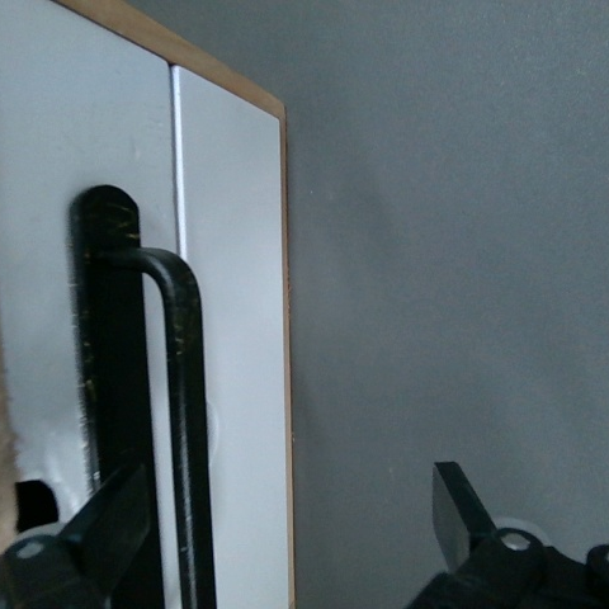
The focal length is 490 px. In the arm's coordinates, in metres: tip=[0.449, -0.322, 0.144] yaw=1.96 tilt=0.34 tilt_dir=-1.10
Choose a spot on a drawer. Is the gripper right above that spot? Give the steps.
Drawer: pixel (229, 292)
Spot straight below the gripper: (386, 382)
Gap right in the picture ~ -0.061 m
Gap up in the picture ~ 0.063 m
Picture right, in the arm's axes = (cos(yaw), sin(yaw)) = (cos(1.96), sin(1.96)) = (-0.379, 0.925)
Picture up, in the arm's axes = (-sin(yaw), cos(yaw)) = (-0.925, -0.379)
Move = gap right * picture right + gap up * picture up = -0.061 * (-0.379, 0.925) + 0.063 * (-0.925, -0.379) = (-0.035, -0.080) m
Target = tip + move = (0.449, -0.322) + (-0.035, -0.080) = (0.414, -0.402) m
Length of the move = sqrt((-0.035)**2 + (-0.080)**2) = 0.087 m
Lined up (within 0.02 m)? 0.087 >= 0.02, so no
